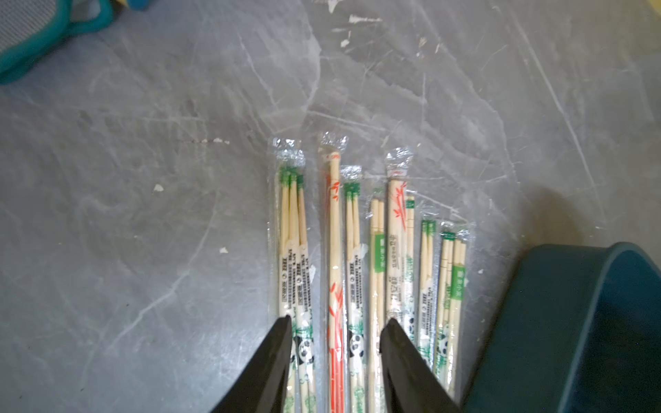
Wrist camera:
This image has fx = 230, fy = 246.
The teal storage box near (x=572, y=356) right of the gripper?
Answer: yes
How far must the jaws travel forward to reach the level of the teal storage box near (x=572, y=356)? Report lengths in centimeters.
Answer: 3.5
